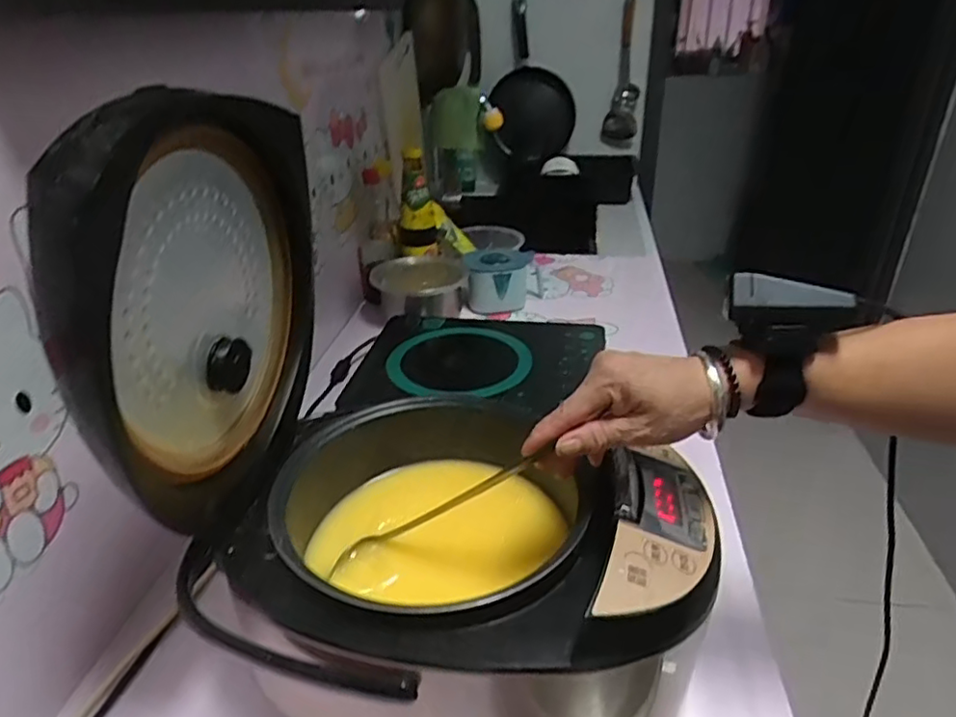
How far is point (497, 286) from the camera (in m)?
1.087
